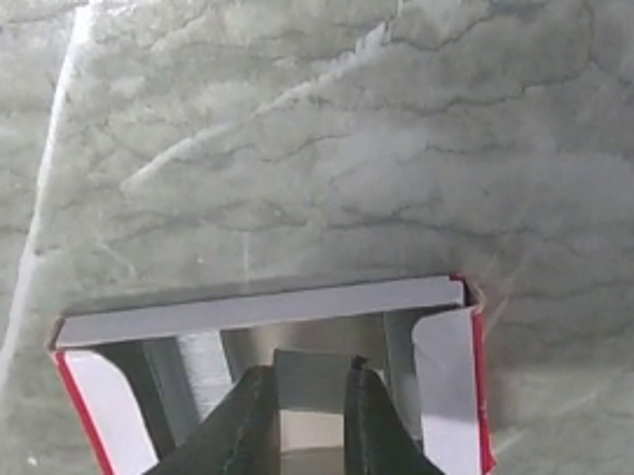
How far is the point at (83, 66) to the point at (251, 235)?
1. 6.9 cm
2. 3.6 cm
2
what depth is the point at (162, 200) at
1. 30.6 cm
2. 14.4 cm
2
farther from camera: the point at (398, 54) or the point at (340, 333)?
1. the point at (340, 333)
2. the point at (398, 54)
1
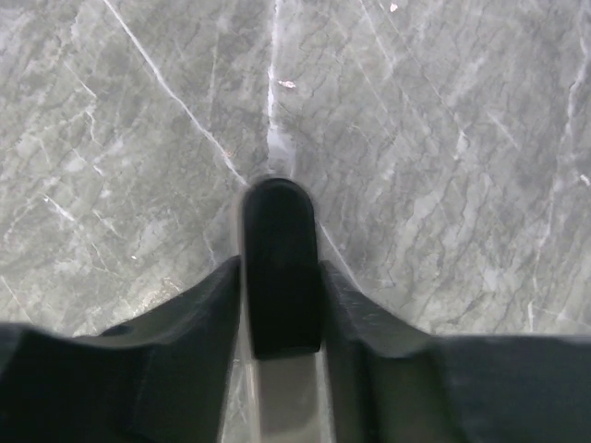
How far is the point at (572, 202) to the point at (480, 163)?
1. 12.0 cm
2. 6.5 cm
2
what depth is the point at (505, 69) at
1. 38.8 cm
2. 21.0 cm
2
farther from camera: the point at (572, 202) or the point at (266, 334)?
1. the point at (572, 202)
2. the point at (266, 334)
1
